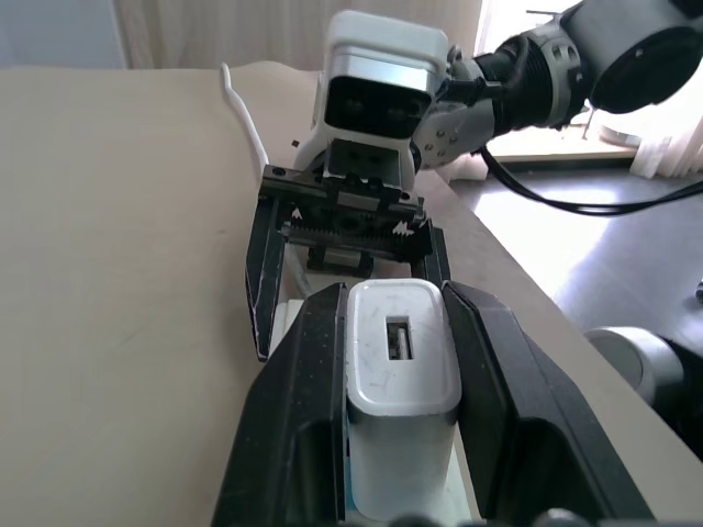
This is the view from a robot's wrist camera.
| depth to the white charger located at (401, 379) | 3.1 inches. |
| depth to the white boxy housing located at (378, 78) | 6.4 inches. |
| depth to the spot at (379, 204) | 7.7 inches. |
